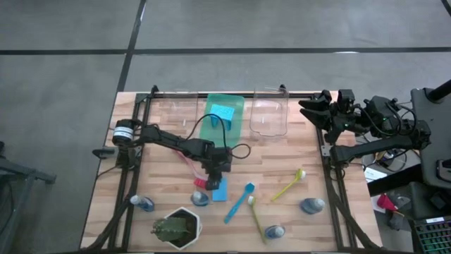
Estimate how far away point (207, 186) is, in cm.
88.1
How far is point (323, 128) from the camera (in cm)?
61.2
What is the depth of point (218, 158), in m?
0.833
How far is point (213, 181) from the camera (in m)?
0.887
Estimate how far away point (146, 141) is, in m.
0.696
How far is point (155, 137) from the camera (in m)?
0.698
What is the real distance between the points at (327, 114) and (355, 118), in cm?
9.4
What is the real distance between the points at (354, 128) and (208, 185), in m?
0.548
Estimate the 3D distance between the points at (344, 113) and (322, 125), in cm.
6.9
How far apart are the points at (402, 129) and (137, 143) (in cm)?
79.3
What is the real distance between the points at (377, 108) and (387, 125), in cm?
11.4
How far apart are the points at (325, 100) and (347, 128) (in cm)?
9.9
